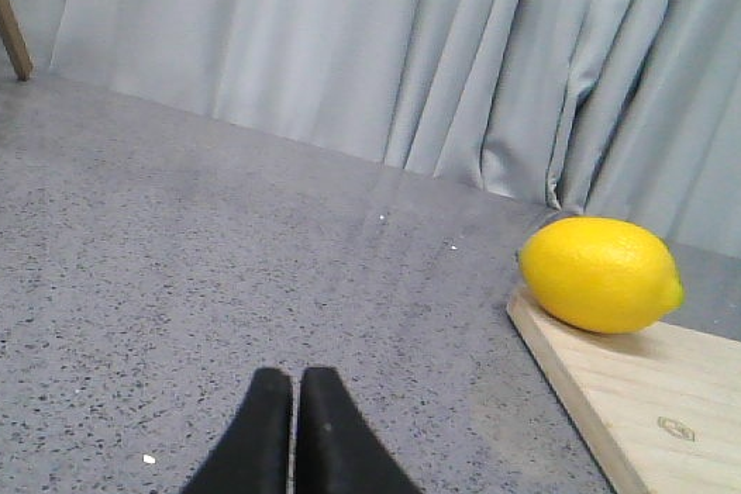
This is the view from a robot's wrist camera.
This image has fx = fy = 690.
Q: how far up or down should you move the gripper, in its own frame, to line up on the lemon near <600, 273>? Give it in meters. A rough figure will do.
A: Down 0.09 m
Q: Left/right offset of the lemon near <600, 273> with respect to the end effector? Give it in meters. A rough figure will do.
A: Right 0.17 m
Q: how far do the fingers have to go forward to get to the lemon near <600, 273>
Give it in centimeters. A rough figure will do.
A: 25 cm
